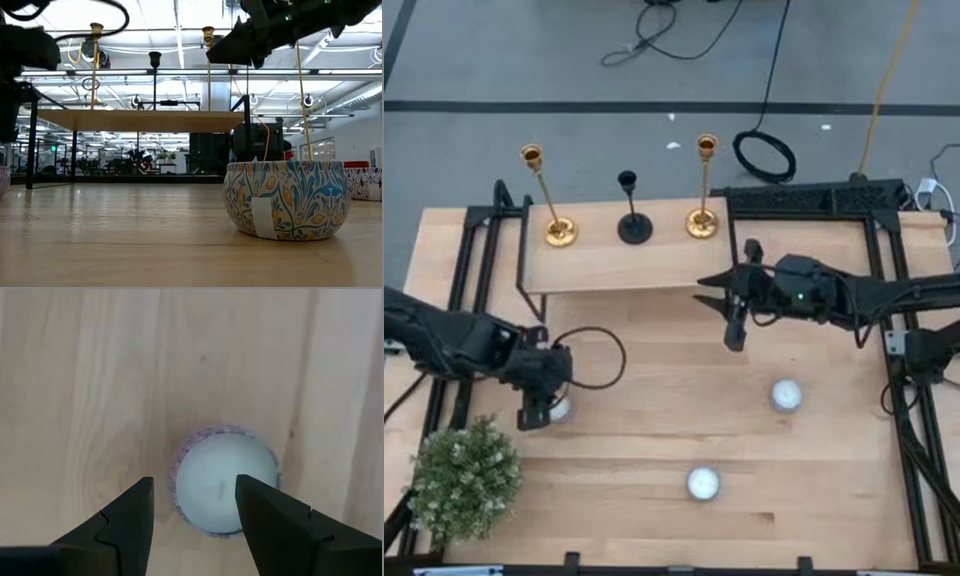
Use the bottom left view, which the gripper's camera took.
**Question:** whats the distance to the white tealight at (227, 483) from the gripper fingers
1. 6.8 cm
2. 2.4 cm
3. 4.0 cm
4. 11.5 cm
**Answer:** 3

